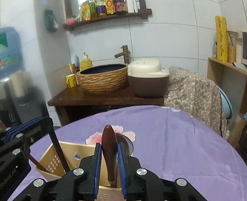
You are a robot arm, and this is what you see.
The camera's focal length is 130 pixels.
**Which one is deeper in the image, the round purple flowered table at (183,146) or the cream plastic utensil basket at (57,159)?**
the round purple flowered table

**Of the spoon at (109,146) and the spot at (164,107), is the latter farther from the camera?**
yes

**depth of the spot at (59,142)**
0.203 meters

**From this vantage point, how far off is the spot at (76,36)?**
1.069 meters

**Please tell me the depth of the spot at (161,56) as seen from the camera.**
1.050 meters

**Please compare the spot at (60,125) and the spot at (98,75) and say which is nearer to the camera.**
the spot at (98,75)

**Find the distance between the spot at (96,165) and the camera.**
0.083 meters

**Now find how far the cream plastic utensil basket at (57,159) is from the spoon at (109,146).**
0.151 meters

